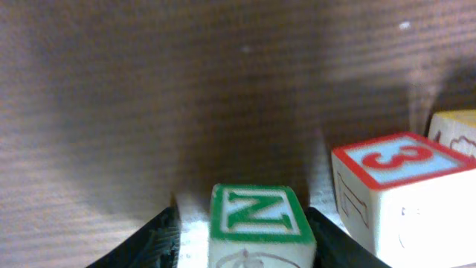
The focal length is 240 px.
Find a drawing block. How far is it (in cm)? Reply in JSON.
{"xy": [262, 237], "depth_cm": 6.8}
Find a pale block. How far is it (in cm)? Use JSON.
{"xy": [451, 132], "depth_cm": 7.8}
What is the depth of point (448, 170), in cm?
6.2
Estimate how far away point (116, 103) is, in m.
0.08
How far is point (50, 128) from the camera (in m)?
0.08
